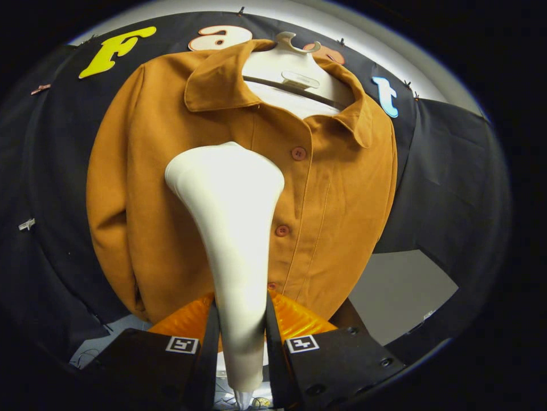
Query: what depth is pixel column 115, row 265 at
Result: 15.7 centimetres.
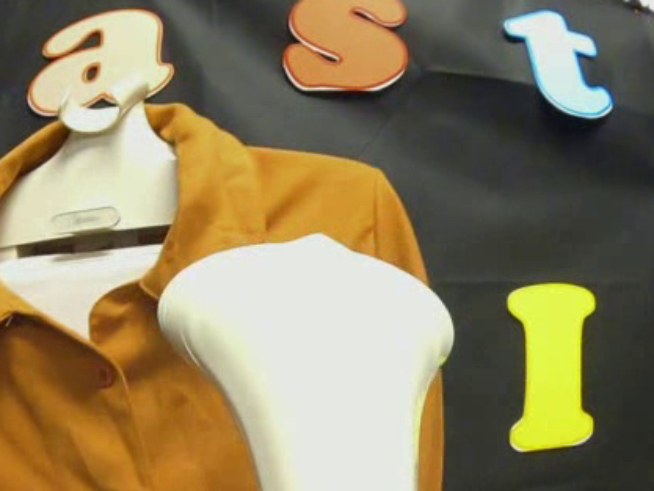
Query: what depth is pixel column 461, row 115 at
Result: 81.5 centimetres.
